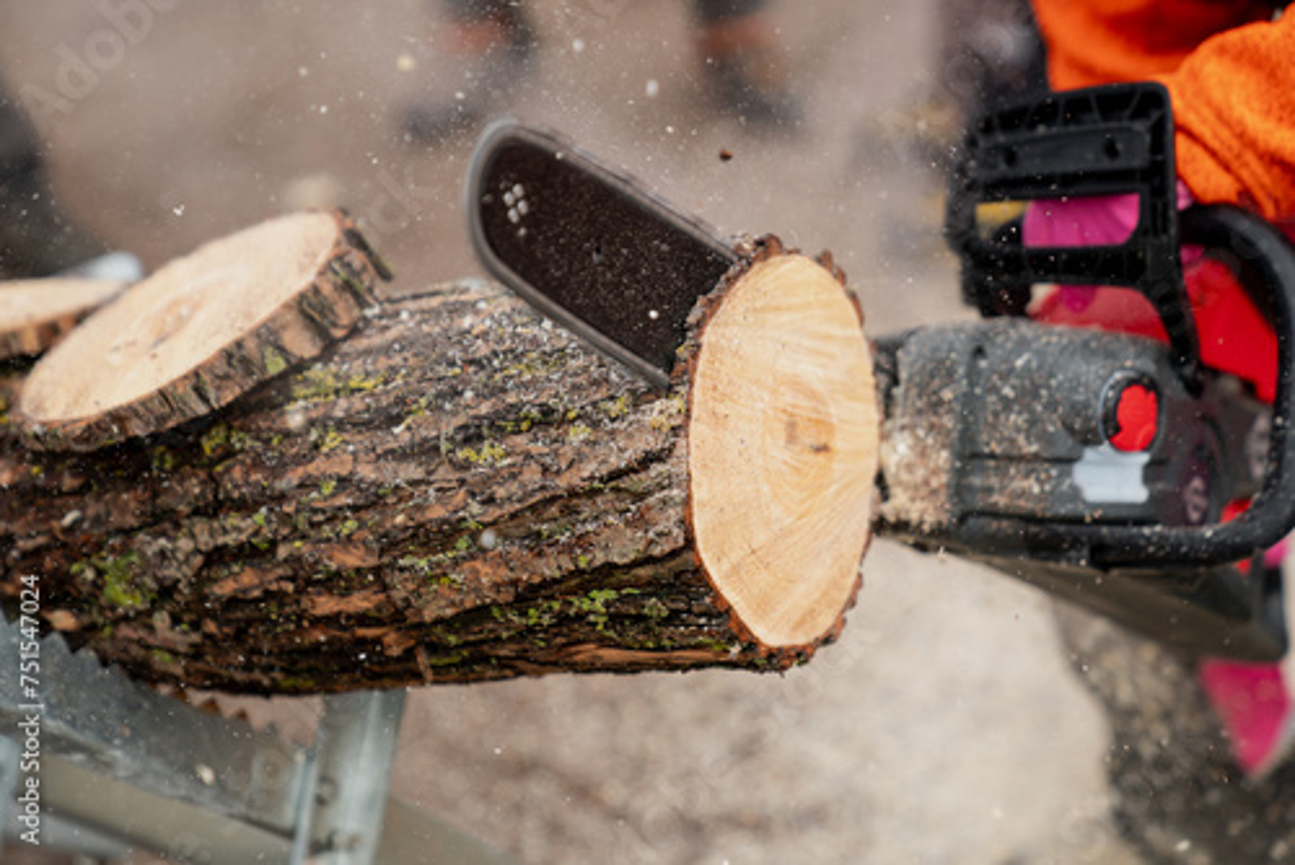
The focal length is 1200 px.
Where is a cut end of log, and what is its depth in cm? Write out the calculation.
Position in the image: (783, 451)
Edges: (783, 255), (783, 648)
Span in the image = 648 − 255 = 393 px
Actual span ≈ 21.0 cm
Distance from the camera = focal length × actual span / span in the image = 1200 × 21.0 / 393 = 64.1 cm
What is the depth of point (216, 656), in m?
0.72
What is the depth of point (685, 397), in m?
0.59
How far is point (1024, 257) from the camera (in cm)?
69.2
